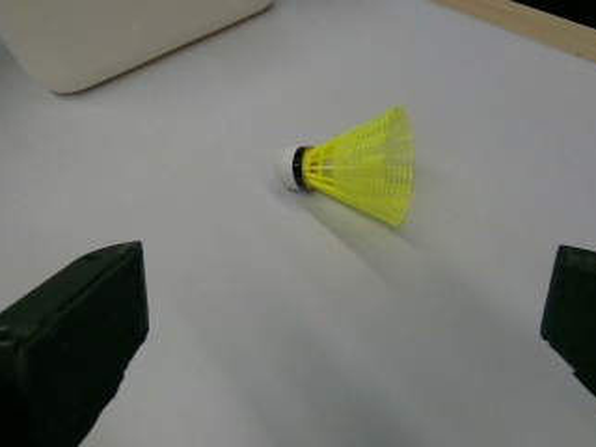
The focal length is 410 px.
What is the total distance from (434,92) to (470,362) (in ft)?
0.692

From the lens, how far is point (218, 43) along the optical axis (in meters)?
0.377

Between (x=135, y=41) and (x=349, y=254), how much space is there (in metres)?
0.260

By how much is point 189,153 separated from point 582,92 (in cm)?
29.6

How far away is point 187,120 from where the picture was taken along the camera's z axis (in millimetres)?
311

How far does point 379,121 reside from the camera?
0.698 feet

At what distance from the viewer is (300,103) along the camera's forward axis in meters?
0.314

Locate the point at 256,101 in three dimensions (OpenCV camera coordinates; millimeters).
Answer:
(-33, -96, 319)

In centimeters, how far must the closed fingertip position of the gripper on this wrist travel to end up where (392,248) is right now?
12.2

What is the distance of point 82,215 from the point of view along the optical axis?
0.856 feet

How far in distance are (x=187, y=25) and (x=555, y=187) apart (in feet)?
1.044

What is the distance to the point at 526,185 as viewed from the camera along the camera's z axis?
24.9 centimetres

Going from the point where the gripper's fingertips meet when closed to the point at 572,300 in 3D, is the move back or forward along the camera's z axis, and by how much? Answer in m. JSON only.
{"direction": "back", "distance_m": 0.033}

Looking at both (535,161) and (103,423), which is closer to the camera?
(103,423)

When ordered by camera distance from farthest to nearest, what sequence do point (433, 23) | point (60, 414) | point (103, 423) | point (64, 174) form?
point (433, 23)
point (64, 174)
point (103, 423)
point (60, 414)

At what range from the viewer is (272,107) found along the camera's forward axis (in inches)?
12.34

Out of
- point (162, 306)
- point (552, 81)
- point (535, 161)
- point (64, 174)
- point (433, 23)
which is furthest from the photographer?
point (433, 23)

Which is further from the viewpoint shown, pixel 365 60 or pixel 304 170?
pixel 365 60

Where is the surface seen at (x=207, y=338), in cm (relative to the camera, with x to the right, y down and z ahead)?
(-4.5, 5.8, 20.4)

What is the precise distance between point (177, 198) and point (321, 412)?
0.158 m

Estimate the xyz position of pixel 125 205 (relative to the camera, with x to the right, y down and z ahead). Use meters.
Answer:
(-0.111, -0.011, 0.263)

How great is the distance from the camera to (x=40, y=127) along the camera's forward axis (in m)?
0.321

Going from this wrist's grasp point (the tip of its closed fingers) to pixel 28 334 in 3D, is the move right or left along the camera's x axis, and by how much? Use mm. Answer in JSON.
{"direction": "left", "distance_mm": 48}

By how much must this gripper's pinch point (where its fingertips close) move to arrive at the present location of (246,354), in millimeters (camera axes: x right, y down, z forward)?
(-35, 57, 85)

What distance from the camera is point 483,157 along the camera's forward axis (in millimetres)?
266

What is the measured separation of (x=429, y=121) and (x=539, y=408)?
195mm

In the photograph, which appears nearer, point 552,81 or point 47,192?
point 47,192
